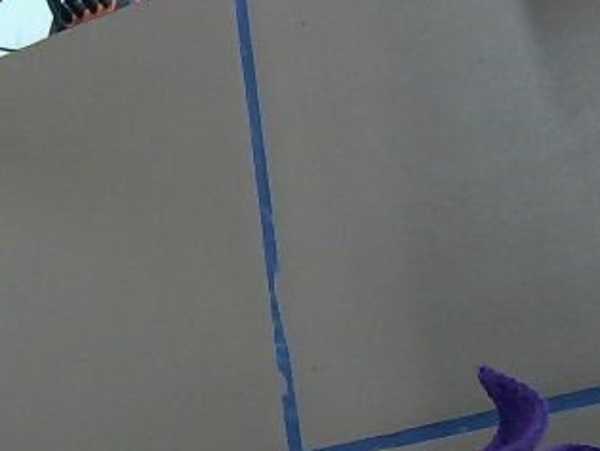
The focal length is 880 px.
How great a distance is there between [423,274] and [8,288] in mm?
341

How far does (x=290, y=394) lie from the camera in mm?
586

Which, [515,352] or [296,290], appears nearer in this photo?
[515,352]

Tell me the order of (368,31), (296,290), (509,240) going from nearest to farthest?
(509,240), (296,290), (368,31)

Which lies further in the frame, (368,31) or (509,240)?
(368,31)

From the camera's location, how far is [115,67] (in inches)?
29.27

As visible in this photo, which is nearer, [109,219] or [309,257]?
[309,257]

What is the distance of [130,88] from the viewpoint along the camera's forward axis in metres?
0.73

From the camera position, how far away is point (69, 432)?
0.65m

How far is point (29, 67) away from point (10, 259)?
17.5cm

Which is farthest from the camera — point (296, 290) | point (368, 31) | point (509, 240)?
point (368, 31)

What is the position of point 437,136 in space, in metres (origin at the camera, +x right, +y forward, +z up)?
(0.095, 0.606, 0.062)

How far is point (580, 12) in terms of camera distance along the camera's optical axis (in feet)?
1.95

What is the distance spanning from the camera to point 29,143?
0.75 metres

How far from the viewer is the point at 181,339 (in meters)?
0.63

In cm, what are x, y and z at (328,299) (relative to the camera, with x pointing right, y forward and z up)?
(2.0, 59.8, -5.1)

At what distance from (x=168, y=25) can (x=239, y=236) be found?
205mm

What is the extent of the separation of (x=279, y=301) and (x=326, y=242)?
0.173ft

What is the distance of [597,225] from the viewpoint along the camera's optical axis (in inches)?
21.33

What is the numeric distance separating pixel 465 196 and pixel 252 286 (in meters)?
0.16

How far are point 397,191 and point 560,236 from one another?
0.384 feet

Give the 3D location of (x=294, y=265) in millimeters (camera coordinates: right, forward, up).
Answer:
(-4, 617, -28)

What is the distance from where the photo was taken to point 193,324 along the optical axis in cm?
63.4
